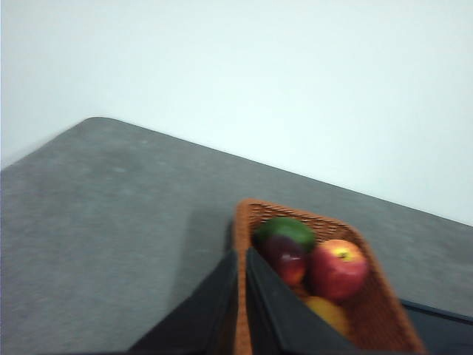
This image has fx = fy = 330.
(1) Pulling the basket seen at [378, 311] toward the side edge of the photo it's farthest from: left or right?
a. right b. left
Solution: b. left
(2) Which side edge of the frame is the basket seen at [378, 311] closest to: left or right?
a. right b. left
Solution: a. right
